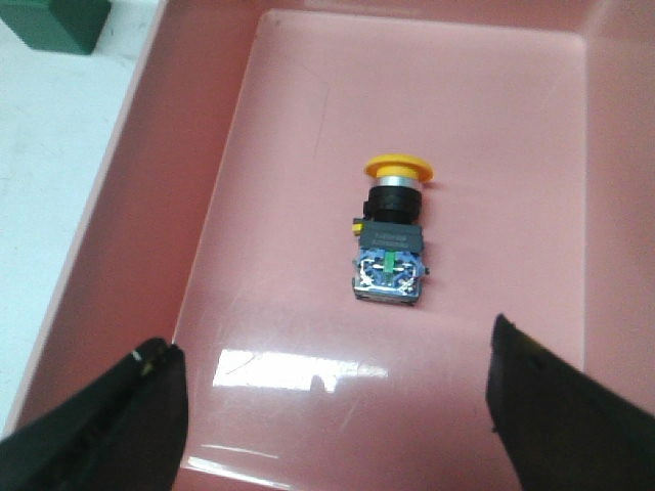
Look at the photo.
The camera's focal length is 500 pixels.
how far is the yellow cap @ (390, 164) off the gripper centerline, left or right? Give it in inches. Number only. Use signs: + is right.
1.2

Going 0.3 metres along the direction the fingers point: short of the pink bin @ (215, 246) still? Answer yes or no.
no

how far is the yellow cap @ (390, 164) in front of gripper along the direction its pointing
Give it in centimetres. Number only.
17.1

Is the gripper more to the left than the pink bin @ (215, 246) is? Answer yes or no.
no

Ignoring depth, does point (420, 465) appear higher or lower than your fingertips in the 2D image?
lower

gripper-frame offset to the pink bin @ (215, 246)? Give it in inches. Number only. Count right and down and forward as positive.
[-2.7, 1.6, 7.1]

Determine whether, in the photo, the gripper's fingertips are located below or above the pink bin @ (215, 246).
below

